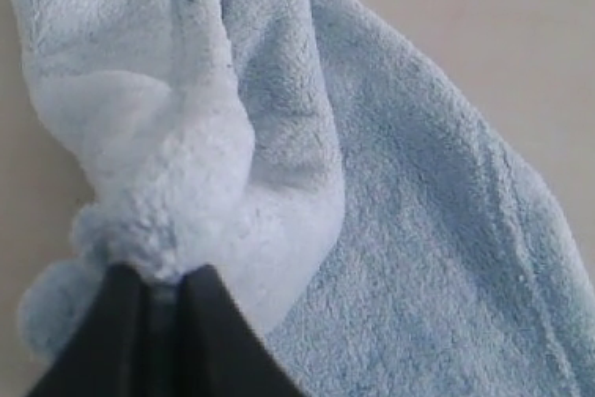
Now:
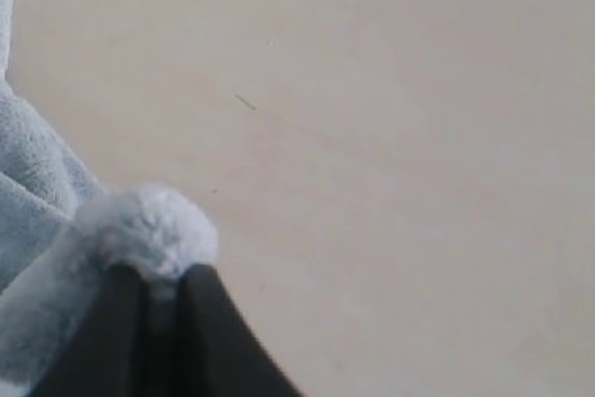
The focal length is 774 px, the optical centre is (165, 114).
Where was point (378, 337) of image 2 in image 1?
out of view
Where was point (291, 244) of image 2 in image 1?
[496, 92]
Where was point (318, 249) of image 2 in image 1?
[538, 94]
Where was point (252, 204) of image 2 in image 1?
[432, 43]
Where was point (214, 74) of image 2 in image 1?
out of view
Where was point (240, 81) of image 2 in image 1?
out of view
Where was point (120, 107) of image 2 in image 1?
out of view
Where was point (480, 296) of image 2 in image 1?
out of view
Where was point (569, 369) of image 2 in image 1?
out of view
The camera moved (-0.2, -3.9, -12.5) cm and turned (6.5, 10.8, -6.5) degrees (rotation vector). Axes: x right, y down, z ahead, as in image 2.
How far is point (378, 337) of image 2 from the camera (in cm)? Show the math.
In image 1: out of view, so can't triangulate
Depth by eye ≈ 46.1 cm
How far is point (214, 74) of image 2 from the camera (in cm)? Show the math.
In image 1: out of view, so can't triangulate
Depth by eye ≈ 57.1 cm
